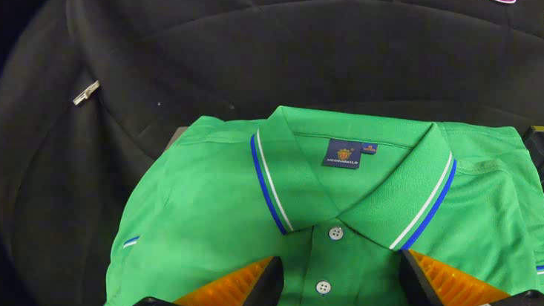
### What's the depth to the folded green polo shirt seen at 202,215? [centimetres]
About 18 centimetres.

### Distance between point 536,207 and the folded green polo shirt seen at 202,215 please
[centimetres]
My estimate is 27 centimetres.

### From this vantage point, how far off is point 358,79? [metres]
The camera is 0.61 metres from point 358,79.

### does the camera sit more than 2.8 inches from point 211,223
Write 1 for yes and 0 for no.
1

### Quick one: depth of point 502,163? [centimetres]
Depth: 13 centimetres.

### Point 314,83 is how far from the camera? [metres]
It's about 0.65 metres away.

